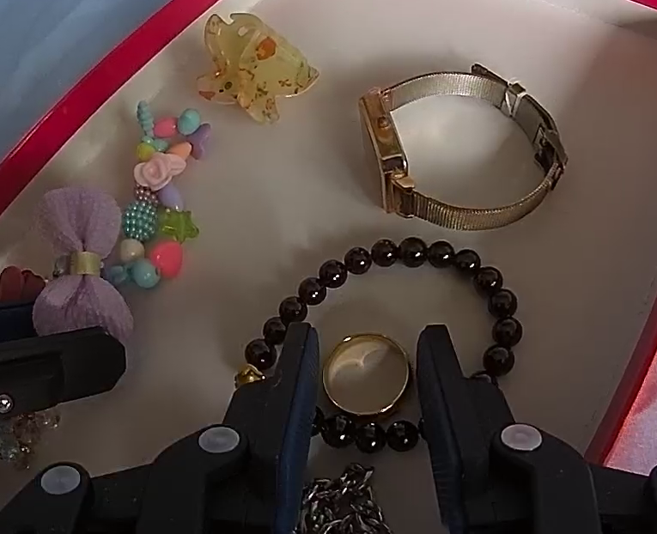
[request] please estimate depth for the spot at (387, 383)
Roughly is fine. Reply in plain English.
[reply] The z-distance from the camera to the spot at (387, 383) is 0.13 m.
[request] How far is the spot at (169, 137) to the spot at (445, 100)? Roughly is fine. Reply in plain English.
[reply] The Euclidean distance from the spot at (169, 137) to the spot at (445, 100) measures 0.10 m.
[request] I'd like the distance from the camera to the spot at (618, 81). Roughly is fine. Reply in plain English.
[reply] From the lens, the spot at (618, 81) is about 0.16 m away.
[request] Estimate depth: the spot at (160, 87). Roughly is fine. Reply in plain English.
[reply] Relative to the camera, the spot at (160, 87) sits at a depth of 0.21 m.
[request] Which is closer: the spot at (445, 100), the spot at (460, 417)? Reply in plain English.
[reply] Between the spot at (460, 417) and the spot at (445, 100), the nearer to the camera turns out to be the spot at (460, 417).
